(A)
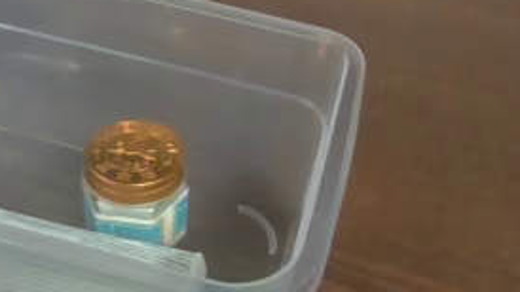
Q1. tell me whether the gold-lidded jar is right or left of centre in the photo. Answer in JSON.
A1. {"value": "left"}

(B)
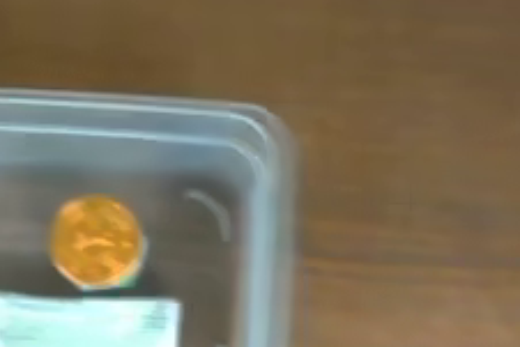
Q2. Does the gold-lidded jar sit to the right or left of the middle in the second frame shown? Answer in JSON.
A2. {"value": "left"}

